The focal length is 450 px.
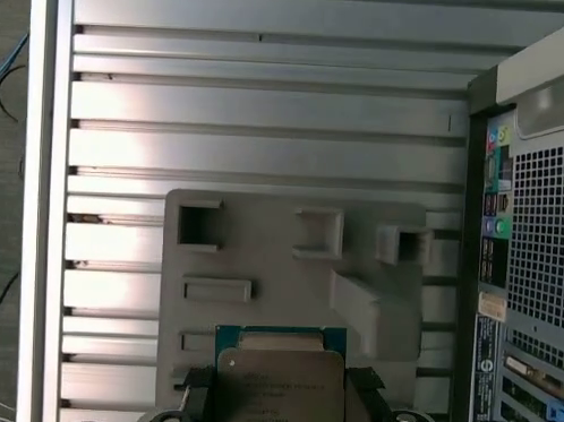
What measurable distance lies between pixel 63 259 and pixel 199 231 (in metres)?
0.119

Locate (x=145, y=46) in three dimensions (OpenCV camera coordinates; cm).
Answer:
(-11.4, -13.7, 36.7)

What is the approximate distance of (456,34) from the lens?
38.7 centimetres

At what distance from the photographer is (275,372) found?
0.469 feet

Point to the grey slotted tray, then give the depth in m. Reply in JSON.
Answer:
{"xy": [276, 259], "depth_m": 0.372}

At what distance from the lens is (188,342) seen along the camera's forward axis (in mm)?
357

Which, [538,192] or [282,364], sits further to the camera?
[538,192]

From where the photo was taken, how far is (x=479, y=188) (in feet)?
1.215

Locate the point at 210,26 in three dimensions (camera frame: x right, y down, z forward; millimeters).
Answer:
(-60, -154, 371)

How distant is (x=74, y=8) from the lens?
36.2 centimetres

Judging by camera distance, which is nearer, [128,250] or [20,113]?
[128,250]

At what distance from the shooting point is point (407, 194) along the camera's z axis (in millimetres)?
387

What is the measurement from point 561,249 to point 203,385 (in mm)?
247

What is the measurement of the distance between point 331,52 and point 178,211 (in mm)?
185

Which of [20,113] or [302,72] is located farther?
[20,113]

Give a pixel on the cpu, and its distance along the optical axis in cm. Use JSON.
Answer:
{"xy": [279, 401], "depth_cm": 14.3}

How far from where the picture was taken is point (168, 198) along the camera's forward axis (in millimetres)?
364

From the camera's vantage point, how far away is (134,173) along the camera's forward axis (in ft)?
1.211

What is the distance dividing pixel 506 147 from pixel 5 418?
1.369 metres
